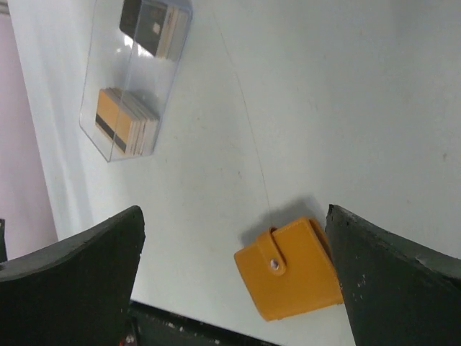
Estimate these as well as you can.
Depth to the wallet at (285, 264), please. Use centimeters. -> 28.0 centimetres
State the lateral offset of the wallet at (285, 264) with respect to the gripper tips. Use centimeters. -> Right 4.5 centimetres
